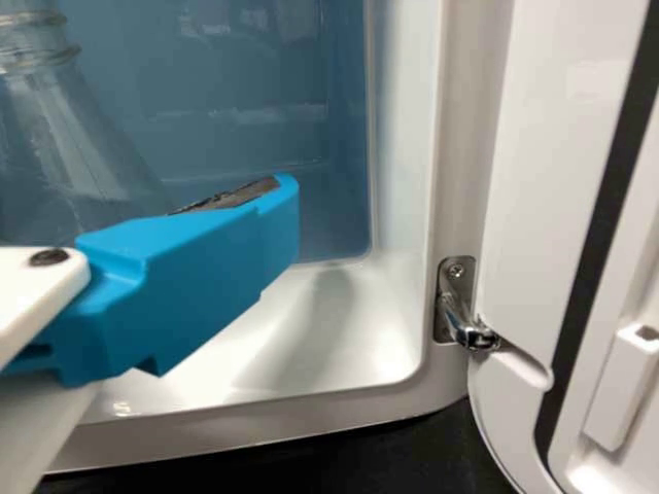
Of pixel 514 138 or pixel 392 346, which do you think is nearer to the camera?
pixel 514 138

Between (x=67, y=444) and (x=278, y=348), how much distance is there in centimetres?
8.3

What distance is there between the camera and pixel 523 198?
0.359ft

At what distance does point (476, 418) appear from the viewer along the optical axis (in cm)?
15.5

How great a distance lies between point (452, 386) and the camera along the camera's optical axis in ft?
0.551

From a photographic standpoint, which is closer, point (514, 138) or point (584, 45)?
point (584, 45)

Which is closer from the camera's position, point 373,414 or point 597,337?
point 597,337

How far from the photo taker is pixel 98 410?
0.165 metres

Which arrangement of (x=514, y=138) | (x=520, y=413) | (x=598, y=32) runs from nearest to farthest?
(x=598, y=32), (x=514, y=138), (x=520, y=413)

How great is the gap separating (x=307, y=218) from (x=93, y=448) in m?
0.131

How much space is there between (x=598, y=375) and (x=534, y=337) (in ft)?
0.056

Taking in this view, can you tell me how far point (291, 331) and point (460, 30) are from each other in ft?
0.427

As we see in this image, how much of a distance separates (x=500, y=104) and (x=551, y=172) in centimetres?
2.2

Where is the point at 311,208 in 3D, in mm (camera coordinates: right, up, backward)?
(-7, 20, -224)

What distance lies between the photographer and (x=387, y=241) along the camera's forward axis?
0.635ft

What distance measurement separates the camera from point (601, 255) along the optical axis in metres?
0.095

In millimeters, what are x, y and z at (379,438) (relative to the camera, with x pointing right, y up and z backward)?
(21, -73, -173)

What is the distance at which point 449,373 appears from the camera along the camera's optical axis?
0.539ft

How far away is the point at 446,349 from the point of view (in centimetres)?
15.8

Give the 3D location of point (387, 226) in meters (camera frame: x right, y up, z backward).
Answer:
(0.027, 0.009, -0.191)

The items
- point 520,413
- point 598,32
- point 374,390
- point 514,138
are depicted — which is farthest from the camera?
point 374,390

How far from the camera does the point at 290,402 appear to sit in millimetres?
164

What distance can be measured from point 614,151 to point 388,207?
10.3 centimetres
